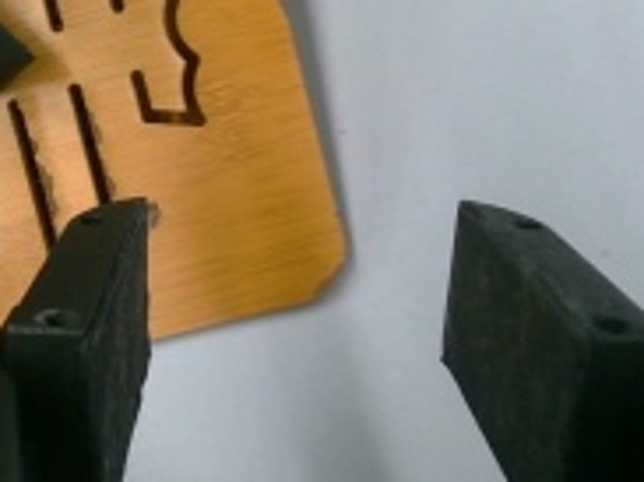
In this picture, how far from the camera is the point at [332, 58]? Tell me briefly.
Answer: Depth: 208 mm.
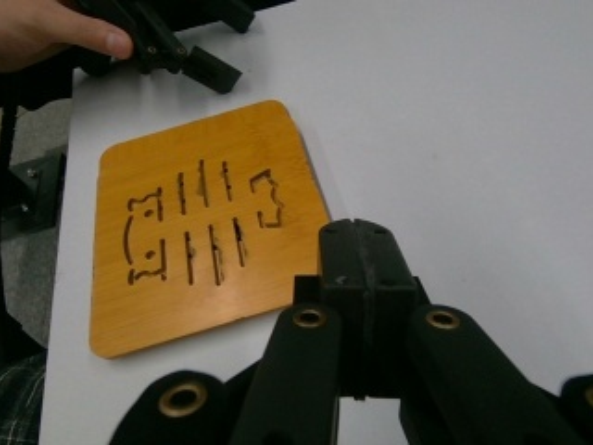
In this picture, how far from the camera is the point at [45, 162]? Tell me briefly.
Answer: Depth: 1364 mm.
